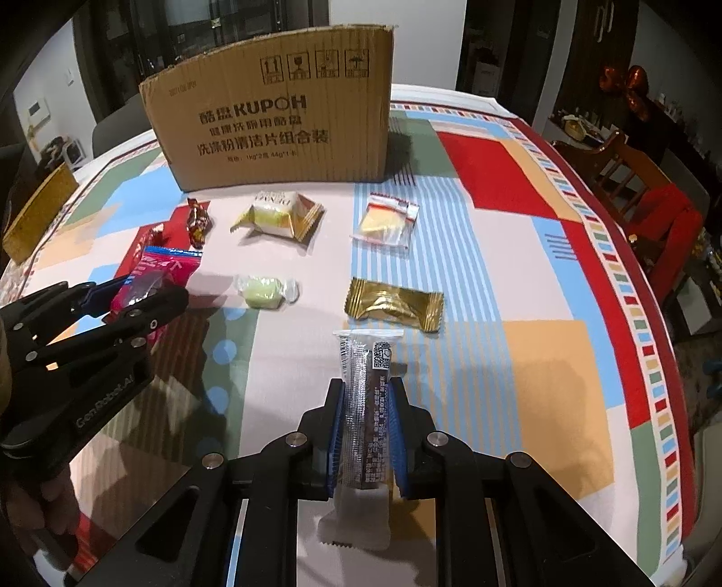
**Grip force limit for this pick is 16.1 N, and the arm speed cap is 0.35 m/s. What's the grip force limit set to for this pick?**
16.1 N

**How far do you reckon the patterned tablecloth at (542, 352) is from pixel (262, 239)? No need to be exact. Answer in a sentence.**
From the patterned tablecloth at (542, 352) to pixel (262, 239) it is 22 cm.

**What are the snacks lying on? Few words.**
A table with a colorful patchwork tablecloth

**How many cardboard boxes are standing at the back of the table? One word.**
One

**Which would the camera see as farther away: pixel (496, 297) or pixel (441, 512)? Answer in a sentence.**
Depth comparison of pixel (496, 297) and pixel (441, 512): the farther is pixel (496, 297).

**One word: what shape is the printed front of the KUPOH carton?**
Rectangular

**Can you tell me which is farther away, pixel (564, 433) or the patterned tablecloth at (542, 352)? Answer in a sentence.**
Of pixel (564, 433) and the patterned tablecloth at (542, 352), the one sitting further away is the patterned tablecloth at (542, 352).

